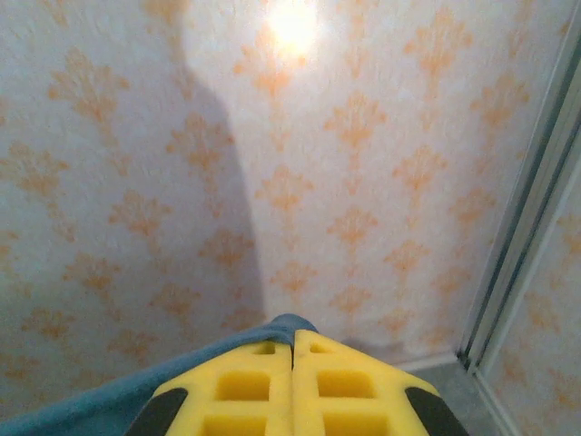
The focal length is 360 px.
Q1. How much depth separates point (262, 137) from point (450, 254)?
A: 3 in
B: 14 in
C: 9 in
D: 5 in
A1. D

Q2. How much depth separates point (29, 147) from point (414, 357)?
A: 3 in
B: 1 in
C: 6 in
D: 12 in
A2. D

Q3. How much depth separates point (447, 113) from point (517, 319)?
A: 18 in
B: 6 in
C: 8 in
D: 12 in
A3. B

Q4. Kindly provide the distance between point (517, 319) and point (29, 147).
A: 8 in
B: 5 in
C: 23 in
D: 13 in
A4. C

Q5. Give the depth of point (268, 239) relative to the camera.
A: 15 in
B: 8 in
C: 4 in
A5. A

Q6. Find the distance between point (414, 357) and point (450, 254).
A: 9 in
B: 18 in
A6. A

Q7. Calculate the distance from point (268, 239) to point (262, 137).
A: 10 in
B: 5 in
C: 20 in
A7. B

